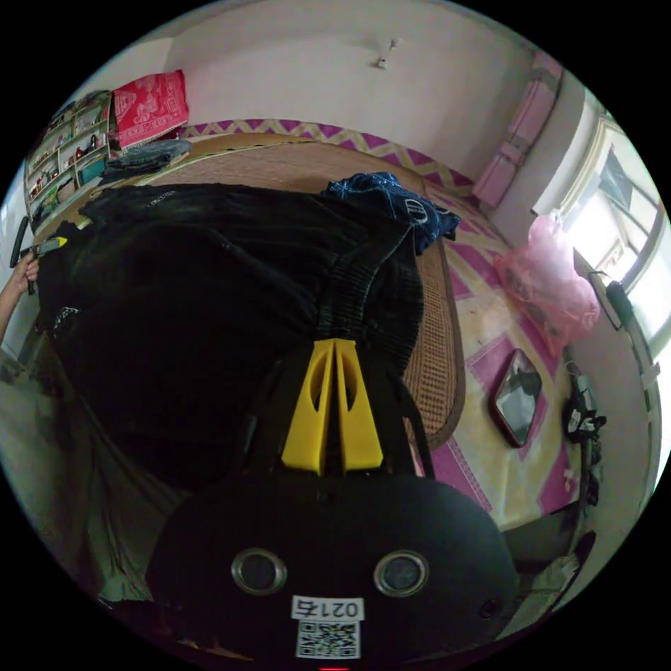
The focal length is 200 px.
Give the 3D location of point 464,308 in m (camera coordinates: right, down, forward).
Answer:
(0.306, -0.066, 0.414)

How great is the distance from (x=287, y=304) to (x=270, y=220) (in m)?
0.234

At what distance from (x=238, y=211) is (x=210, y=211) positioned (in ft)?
0.233

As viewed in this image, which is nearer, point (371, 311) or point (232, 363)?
point (232, 363)

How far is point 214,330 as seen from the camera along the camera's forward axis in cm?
20.4

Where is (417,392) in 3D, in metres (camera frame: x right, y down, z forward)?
(0.112, 0.077, 0.252)

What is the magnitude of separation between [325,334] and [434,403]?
0.178m

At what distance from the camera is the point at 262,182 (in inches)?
20.85

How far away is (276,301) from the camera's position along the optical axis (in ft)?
0.782

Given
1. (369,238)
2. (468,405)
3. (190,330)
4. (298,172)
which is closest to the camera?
(190,330)

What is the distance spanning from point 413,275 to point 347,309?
145 millimetres

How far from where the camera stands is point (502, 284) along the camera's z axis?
0.574 metres

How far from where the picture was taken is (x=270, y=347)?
213mm

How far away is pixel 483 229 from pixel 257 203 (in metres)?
1.427

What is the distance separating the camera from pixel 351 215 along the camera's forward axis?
42.1cm

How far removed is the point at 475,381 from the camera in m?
0.304

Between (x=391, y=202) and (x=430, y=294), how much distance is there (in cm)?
27.5

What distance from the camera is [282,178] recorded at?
1.895 feet

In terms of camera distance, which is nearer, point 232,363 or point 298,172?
point 232,363

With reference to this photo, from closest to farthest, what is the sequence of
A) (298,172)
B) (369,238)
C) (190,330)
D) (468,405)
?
(190,330)
(468,405)
(369,238)
(298,172)

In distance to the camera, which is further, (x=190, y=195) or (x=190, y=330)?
(x=190, y=195)

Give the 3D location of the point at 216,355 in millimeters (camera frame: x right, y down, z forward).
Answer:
(-128, 21, 192)

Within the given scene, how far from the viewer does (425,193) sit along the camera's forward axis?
105.2 centimetres
